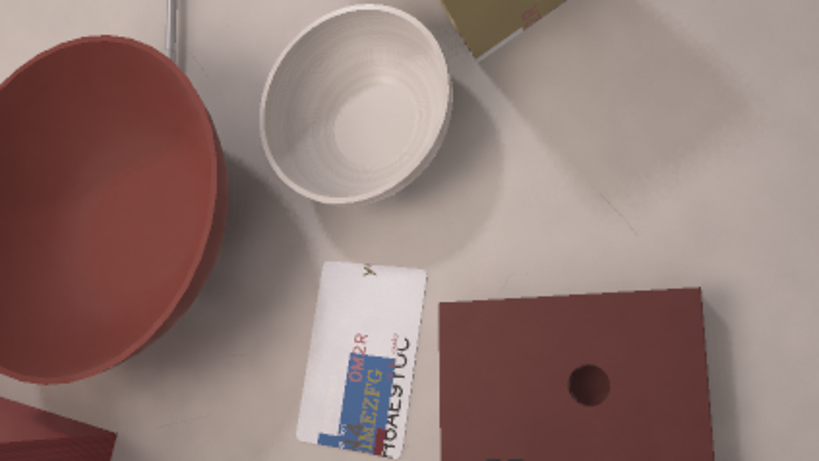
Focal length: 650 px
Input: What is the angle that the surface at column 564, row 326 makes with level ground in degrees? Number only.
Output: 0
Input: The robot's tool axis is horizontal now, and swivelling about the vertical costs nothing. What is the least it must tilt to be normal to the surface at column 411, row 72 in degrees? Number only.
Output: 61
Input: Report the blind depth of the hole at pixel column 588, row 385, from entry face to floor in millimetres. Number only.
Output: 10
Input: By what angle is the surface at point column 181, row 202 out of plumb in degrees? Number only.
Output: 90
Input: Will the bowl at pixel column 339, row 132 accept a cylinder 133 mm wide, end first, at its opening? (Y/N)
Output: N
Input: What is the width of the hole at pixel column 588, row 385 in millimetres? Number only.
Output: 16
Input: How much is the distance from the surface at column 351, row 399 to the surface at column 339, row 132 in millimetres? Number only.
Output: 130
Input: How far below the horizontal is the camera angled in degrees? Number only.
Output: 65
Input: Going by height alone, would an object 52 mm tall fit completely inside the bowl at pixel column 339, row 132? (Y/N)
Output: N
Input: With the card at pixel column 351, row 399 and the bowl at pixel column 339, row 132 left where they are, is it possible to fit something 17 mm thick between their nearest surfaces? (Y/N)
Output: Y
